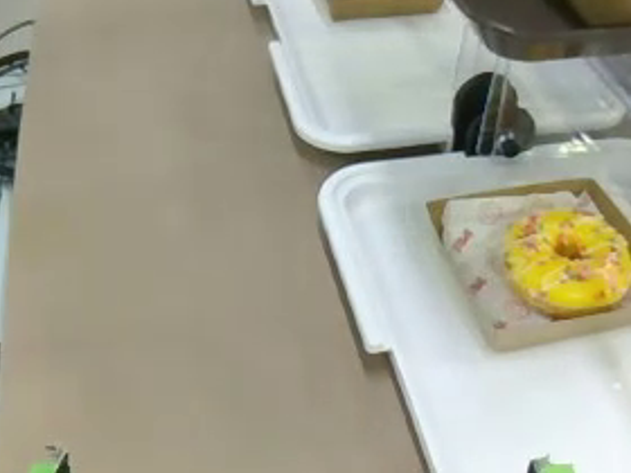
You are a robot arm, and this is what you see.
Looking at this photo, what's the depth of the point at x=282, y=275? (in inches) Round it.
=> 23
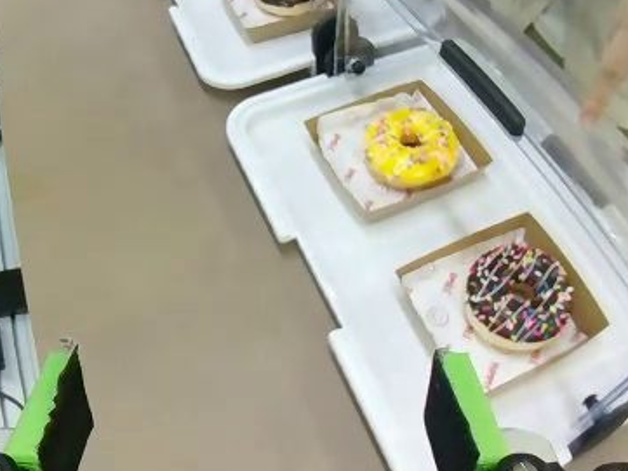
Looking at this photo, what's the depth of the point at x=512, y=306? (in inches) Round it.
=> 19
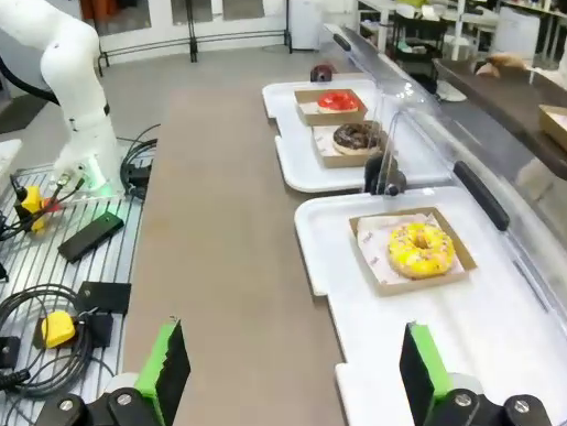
Looking at this photo, what's the depth of the point at x=460, y=138? (in inches) Round it.
=> 18
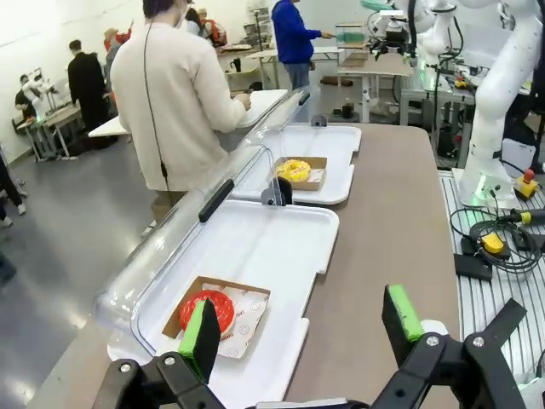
Looking at this photo, what's the depth of the point at x=270, y=164? (in inches) Round it.
=> 25
